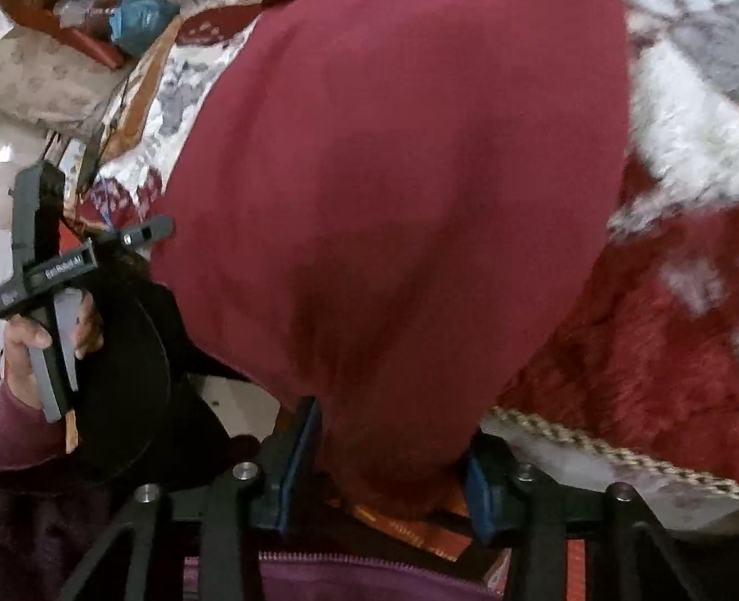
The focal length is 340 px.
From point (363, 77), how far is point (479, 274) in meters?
0.100

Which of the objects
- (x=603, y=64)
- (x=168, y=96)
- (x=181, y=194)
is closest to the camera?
(x=603, y=64)

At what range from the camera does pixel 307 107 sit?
14.4 centimetres

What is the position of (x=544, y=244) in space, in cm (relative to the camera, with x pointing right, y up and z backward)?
(4.7, 1.5, -8.2)

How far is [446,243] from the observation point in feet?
0.326

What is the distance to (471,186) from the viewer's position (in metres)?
0.095

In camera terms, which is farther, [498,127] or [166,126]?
[166,126]

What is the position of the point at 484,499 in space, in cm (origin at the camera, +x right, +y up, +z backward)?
(2.8, -4.9, -7.0)

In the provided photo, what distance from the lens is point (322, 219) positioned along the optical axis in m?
0.129

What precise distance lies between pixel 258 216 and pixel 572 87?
0.461ft

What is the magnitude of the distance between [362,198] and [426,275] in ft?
0.126

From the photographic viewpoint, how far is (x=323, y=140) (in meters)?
0.133

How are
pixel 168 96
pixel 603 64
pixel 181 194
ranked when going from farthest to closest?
pixel 168 96, pixel 181 194, pixel 603 64

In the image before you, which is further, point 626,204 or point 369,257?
point 369,257

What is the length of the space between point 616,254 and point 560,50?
68mm

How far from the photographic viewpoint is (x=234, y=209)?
172 millimetres

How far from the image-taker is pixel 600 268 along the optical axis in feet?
0.251

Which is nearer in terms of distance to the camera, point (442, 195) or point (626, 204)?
point (626, 204)

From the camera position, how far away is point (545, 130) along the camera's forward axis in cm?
8.0

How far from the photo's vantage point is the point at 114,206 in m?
0.462

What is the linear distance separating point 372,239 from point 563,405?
0.267 ft

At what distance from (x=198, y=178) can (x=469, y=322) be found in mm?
212

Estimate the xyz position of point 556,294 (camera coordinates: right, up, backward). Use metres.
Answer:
(0.051, 0.002, -0.084)
